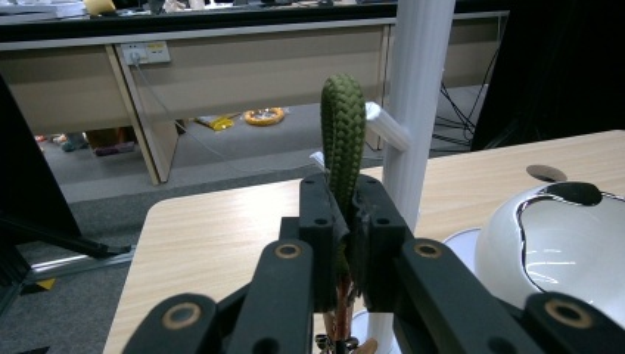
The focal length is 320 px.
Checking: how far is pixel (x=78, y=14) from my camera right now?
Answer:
approx. 129.1 centimetres
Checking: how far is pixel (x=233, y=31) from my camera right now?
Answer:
approx. 124.0 centimetres
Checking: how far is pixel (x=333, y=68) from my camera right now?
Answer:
approx. 155.6 centimetres
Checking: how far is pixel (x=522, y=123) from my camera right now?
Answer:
approx. 133.0 centimetres
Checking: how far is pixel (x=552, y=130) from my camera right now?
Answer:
approx. 131.0 centimetres
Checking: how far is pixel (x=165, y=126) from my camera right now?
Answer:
approx. 173.6 centimetres
